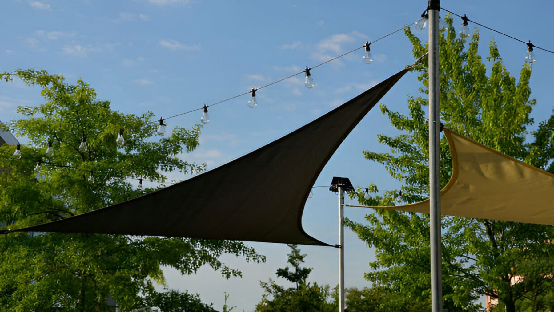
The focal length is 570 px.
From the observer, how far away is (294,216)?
697cm

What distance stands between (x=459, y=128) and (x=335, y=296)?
14.8 metres

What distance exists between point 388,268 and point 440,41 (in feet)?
17.9

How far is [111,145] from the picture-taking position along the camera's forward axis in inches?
572

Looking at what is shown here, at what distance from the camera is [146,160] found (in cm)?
1502

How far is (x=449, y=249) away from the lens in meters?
12.3

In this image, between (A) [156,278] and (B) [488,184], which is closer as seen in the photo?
(B) [488,184]

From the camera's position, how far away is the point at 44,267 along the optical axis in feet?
43.0

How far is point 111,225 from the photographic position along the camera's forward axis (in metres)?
6.25

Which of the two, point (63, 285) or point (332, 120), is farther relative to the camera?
point (63, 285)

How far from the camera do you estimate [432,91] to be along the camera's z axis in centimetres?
547

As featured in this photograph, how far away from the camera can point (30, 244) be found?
43.8 ft

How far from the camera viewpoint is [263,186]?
6324mm

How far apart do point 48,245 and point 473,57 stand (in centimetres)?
1094

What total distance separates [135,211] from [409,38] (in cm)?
1020

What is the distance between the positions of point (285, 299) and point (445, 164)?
14730mm

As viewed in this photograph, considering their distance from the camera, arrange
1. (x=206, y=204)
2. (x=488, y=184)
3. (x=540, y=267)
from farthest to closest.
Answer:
(x=540, y=267), (x=488, y=184), (x=206, y=204)

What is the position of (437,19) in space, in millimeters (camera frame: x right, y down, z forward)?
(1583, -1345, 5617)

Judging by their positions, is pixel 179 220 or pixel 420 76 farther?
pixel 420 76

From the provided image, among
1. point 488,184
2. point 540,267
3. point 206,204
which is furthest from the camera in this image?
point 540,267

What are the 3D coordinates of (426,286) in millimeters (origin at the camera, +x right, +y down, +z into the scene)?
(3336, 2913, 12742)

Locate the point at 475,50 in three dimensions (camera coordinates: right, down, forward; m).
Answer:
(4.71, -2.51, 13.48)

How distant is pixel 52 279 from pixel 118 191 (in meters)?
2.57
